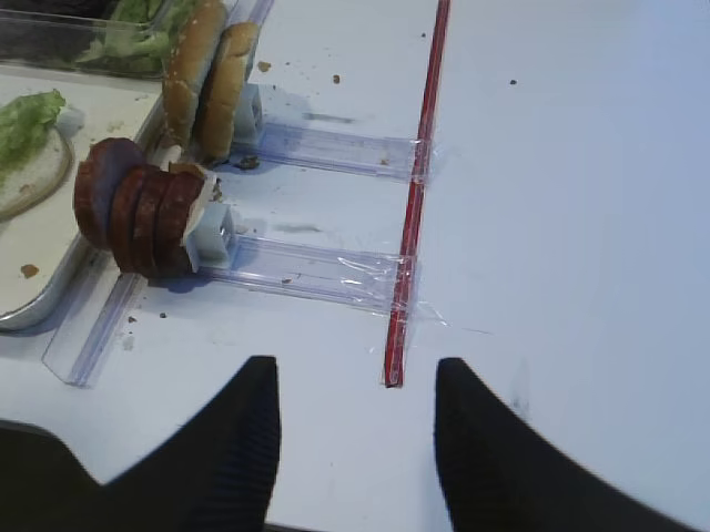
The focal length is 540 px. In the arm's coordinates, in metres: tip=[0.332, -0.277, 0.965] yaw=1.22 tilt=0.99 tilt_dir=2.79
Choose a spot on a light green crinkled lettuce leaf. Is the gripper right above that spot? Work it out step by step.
Light green crinkled lettuce leaf: at (28, 119)
Where the gripper would land: (355, 526)
Offset right in the image ≈ -0.221 m
Offset up in the image ≈ 0.243 m
Image right, in the arm's axes = (cos(yaw), sin(yaw)) = (cos(1.22), sin(1.22)) = (0.344, 0.939)
Image up, in the arm's axes = (-sin(yaw), cos(yaw)) = (-0.939, 0.344)
Move = offset right * image right + offset up * image up = -0.221 * (0.344, 0.939) + 0.243 * (-0.939, 0.344) = (-0.304, -0.124) m
Target = tip + move = (0.332, -0.277) + (-0.304, -0.124) = (0.028, -0.401) m
Distance to move = sqrt((-0.304)^2 + (-0.124)^2) = 0.328 m
Lined up (within 0.02 m)? 0.328 >= 0.02, so no
